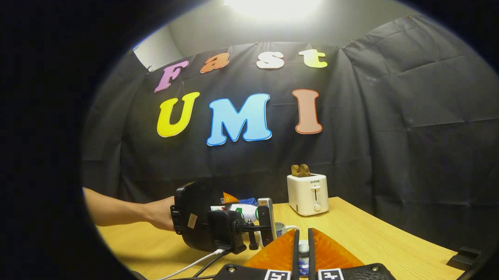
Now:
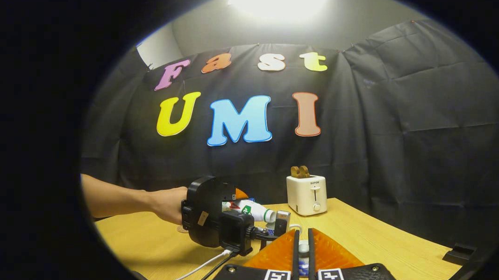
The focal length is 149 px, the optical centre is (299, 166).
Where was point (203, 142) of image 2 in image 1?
[202, 142]
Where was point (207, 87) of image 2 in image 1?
[206, 87]
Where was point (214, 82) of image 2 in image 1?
[213, 82]
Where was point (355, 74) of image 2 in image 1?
[356, 70]
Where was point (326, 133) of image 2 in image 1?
[327, 130]
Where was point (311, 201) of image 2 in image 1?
[312, 200]
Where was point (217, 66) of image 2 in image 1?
[216, 66]
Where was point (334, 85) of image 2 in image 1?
[335, 82]
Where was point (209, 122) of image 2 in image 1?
[208, 122]
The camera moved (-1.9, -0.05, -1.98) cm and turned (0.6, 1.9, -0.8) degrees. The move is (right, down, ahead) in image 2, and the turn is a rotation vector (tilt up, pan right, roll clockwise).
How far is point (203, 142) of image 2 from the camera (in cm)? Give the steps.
Match in image 1: (202, 142)
Lens distortion: too large to triangulate
Depth by eye ≈ 67.5 cm
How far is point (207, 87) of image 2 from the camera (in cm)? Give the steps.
Match in image 1: (206, 87)
Lens distortion: too large to triangulate
Depth by eye ≈ 69.2 cm
